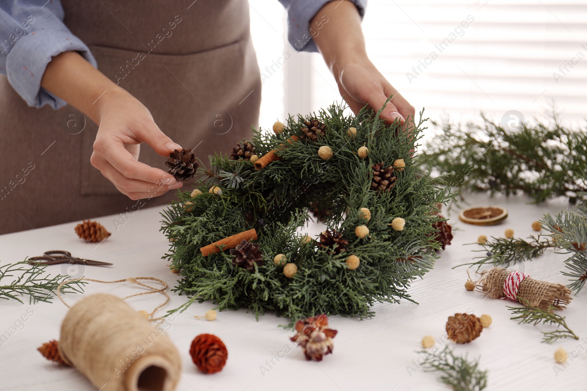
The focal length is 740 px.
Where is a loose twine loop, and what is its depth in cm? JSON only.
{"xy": [128, 297], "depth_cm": 78.3}
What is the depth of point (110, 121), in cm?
85.3
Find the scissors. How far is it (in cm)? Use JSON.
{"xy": [63, 259], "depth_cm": 89.0}
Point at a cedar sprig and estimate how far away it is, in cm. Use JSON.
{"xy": [510, 250], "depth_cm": 89.7}
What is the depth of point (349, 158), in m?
0.80
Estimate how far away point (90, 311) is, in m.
0.63
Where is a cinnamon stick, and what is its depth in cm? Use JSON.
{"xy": [228, 242], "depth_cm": 78.7}
